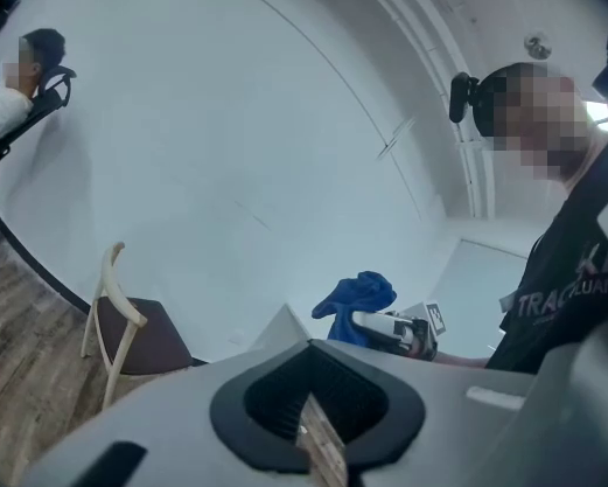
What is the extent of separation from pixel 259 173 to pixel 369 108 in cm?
103.7

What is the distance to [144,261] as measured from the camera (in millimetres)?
737

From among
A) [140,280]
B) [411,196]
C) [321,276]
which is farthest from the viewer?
[411,196]

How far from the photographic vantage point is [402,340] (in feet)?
0.685

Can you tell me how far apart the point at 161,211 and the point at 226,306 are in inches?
25.72

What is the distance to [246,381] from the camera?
0.059 m

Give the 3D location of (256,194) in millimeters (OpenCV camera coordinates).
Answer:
(-265, -276, 950)

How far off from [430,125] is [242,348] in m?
2.819

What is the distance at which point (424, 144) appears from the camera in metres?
1.524

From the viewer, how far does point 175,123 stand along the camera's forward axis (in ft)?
2.257

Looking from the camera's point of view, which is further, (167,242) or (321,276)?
(321,276)

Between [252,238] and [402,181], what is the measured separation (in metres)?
1.366

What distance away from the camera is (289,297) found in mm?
1158

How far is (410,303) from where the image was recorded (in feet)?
5.640

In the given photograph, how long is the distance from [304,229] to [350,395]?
1060mm

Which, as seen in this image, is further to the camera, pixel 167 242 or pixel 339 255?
pixel 339 255

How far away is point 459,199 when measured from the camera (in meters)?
1.926

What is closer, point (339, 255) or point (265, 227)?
point (265, 227)

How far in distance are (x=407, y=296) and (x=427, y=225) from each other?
806 millimetres

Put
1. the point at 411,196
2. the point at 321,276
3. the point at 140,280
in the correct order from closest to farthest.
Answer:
the point at 140,280
the point at 321,276
the point at 411,196

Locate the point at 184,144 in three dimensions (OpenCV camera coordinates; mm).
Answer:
(-601, -517, 737)

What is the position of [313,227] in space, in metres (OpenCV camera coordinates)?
(0.061, -0.107, 1.139)

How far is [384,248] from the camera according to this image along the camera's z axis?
1.459m
